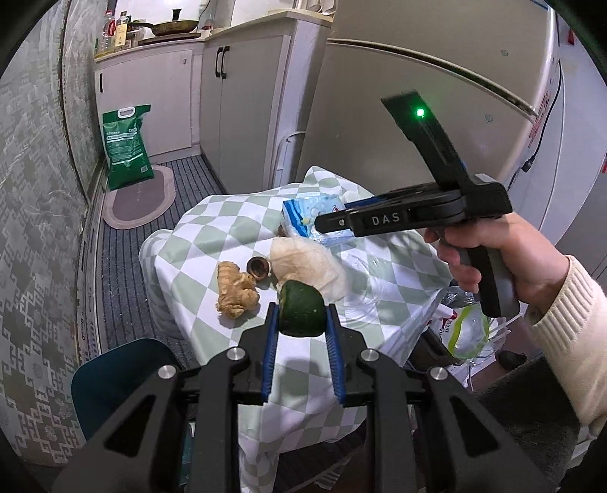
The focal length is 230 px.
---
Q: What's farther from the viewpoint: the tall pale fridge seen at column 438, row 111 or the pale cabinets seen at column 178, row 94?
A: the pale cabinets
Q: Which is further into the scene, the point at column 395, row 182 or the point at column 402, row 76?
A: the point at column 395, row 182
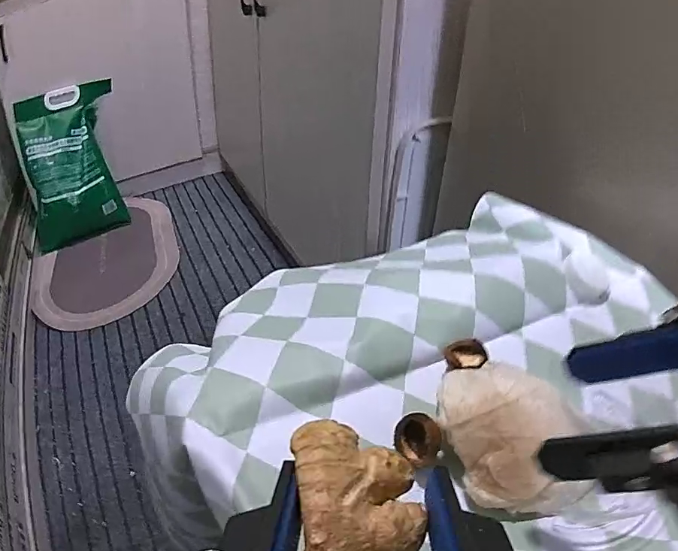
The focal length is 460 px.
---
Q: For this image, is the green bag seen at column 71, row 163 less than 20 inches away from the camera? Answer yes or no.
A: no
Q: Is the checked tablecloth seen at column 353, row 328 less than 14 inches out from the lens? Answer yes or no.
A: yes
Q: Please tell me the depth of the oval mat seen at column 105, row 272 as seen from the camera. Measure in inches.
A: approx. 39 inches
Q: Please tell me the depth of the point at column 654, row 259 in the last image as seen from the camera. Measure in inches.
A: approx. 13 inches
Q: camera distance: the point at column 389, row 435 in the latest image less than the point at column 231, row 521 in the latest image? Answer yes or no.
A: no
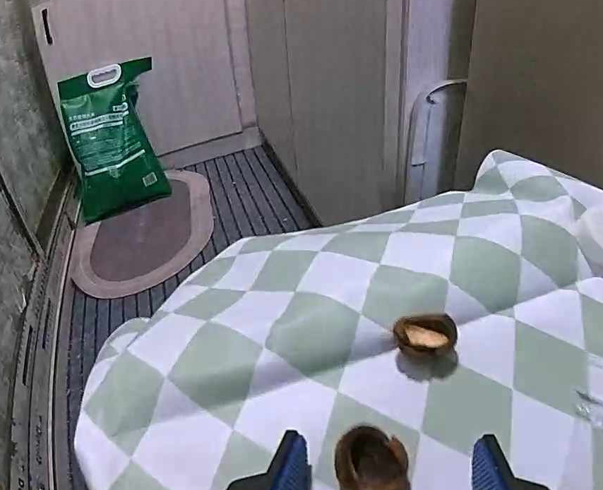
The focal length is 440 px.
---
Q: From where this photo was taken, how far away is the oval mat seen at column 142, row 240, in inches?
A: approx. 41 inches
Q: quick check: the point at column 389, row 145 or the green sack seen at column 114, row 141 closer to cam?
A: the point at column 389, row 145
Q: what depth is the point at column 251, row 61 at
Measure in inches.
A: approx. 47 inches
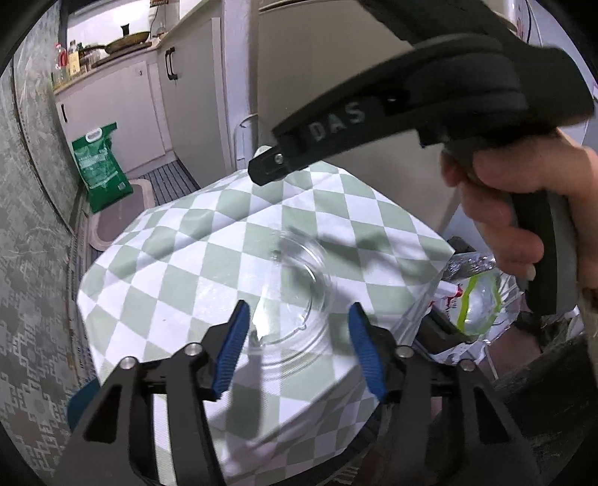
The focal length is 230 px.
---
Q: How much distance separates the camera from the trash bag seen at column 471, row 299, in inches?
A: approx. 15 inches
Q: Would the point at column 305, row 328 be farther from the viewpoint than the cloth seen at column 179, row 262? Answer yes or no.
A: no
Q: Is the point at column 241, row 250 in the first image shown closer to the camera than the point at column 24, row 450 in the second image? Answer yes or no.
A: yes
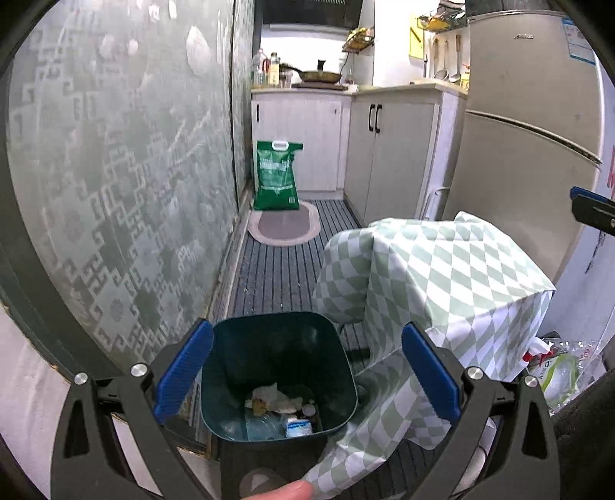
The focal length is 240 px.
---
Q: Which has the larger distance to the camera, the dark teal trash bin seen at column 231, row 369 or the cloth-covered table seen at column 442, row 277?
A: the dark teal trash bin
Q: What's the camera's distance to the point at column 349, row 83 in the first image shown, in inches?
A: approx. 13 inches
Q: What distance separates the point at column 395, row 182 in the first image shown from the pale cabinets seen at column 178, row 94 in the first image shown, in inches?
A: approx. 48 inches
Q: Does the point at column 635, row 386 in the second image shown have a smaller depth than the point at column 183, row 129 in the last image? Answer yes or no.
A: yes
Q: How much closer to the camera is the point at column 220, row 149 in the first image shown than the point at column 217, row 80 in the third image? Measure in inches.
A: 14 inches
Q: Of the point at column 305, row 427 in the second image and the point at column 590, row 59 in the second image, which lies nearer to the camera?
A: the point at column 305, row 427 in the second image
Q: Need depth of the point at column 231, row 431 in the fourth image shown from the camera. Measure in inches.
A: approx. 3 inches
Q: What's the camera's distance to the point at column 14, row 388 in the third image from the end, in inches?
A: approx. 22 inches
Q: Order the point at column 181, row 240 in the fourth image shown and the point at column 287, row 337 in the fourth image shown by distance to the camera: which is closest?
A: the point at column 287, row 337 in the fourth image shown
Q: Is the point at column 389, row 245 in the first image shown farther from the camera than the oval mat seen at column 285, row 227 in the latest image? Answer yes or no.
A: no
